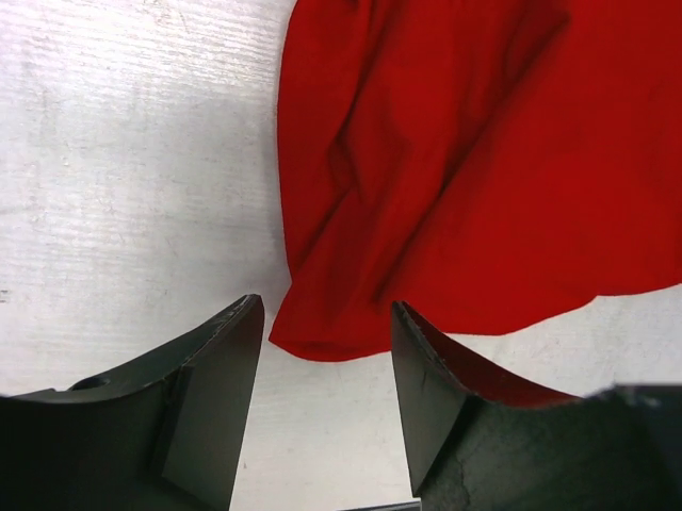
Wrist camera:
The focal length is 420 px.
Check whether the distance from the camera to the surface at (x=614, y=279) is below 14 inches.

Yes

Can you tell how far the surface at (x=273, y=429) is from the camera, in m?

Looks like 0.223 meters.

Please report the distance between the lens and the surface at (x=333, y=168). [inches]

About 6.9 inches.

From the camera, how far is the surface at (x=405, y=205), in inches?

Depth: 7.1 inches.

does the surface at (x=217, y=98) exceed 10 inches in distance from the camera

No

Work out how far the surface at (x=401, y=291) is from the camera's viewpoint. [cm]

The camera is 19.3 centimeters from the surface at (x=401, y=291).

